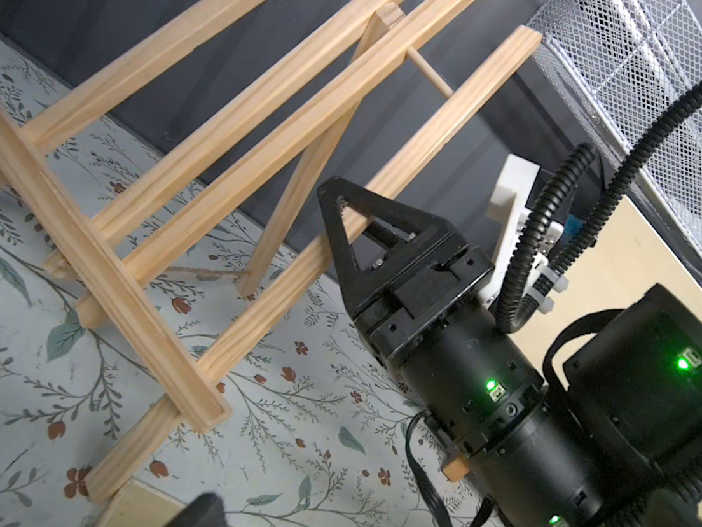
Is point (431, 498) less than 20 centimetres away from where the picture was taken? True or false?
False
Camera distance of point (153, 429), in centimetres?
About 24.2 centimetres
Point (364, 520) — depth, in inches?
About 13.8 inches
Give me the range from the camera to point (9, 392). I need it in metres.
About 0.271 metres
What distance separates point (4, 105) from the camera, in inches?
About 16.4 inches
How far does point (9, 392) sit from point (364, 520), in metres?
About 0.248 metres
